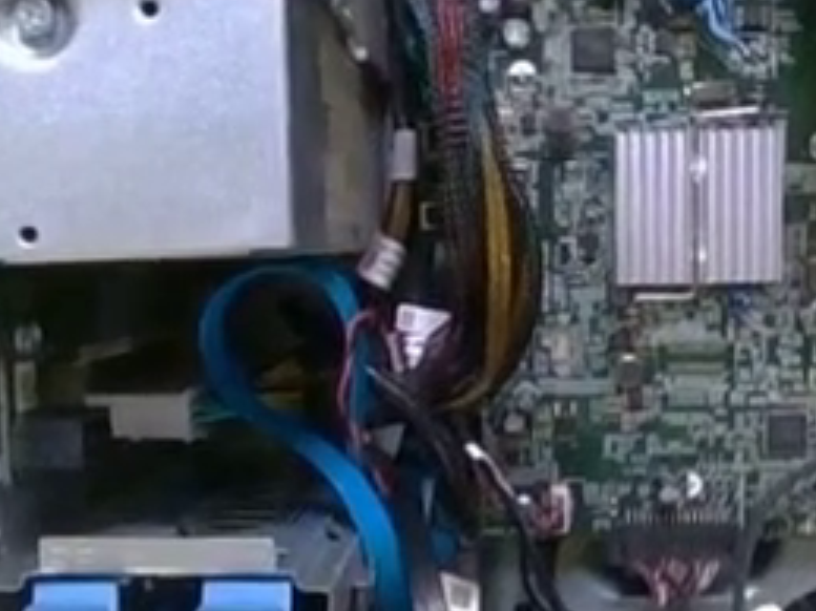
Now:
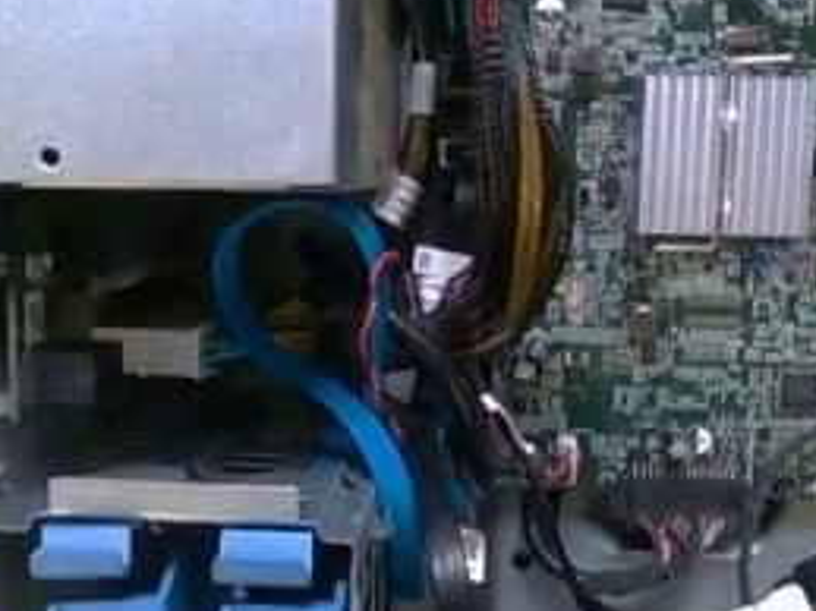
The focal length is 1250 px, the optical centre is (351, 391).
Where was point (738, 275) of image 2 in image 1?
[719, 321]
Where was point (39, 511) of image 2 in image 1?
[30, 571]
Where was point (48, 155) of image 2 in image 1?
[27, 233]
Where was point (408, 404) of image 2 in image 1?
[394, 458]
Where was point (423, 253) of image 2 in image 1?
[406, 312]
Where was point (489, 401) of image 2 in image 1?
[474, 451]
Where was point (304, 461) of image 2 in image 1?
[293, 516]
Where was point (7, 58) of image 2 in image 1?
out of view
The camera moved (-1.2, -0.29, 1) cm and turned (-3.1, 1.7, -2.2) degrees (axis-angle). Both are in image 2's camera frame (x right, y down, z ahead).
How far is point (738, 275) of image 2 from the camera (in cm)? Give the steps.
Same point in image 1: (719, 321)
Lens distortion: small
Corrected for the turn = (719, 321) rotated by (3.1, -1.7, 2.2) degrees = (684, 267)
Parallax in x = 684 - 738 = -54 px
Pixels from centre = 684 - 351 = 333 px
Depth = (focal length · move right - pixels from centre · move ahead) / parallax = (1250 · (-1.2) - 333 · 1) / (-54) = (-1500 - 333) / (-54) = -1833 / (-54) = 33.9 cm
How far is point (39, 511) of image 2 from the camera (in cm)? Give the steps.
Same point in image 1: (30, 571)
Lens distortion: small
Corrected for the turn = (30, 571) rotated by (3.1, -1.7, 2.2) degrees = (-13, 490)
Parallax in x = -13 - 39 = -52 px
Pixels from centre = -13 - 351 = -364 px
Depth = (focal length · move right - pixels from centre · move ahead) / parallax = (1250 · (-1.2) - (-364) · 1) / (-52) = (-1500 - (-364)) / (-52) = -1136 / (-52) = 21.8 cm
